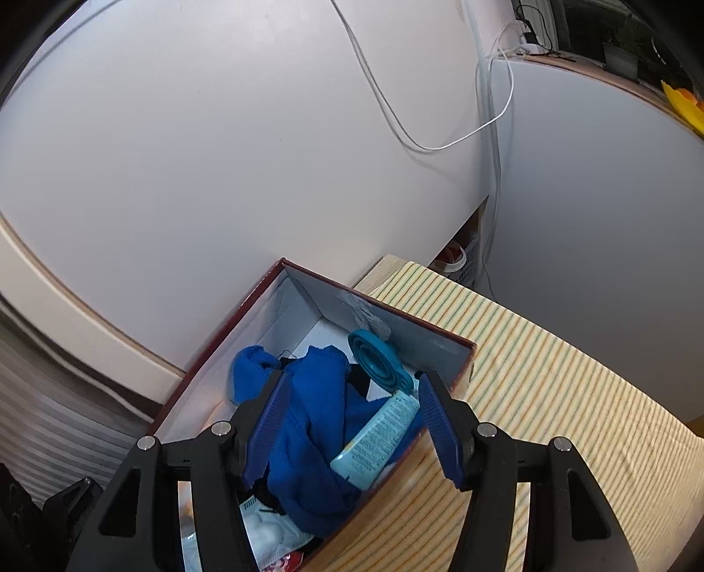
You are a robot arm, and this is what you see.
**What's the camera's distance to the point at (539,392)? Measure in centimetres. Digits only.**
20.8

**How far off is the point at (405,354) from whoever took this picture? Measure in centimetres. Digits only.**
23.5

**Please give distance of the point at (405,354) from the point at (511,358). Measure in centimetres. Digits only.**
11.3

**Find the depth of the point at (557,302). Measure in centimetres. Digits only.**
57.2

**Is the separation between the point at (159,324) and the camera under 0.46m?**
yes

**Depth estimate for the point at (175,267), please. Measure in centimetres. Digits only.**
17.9

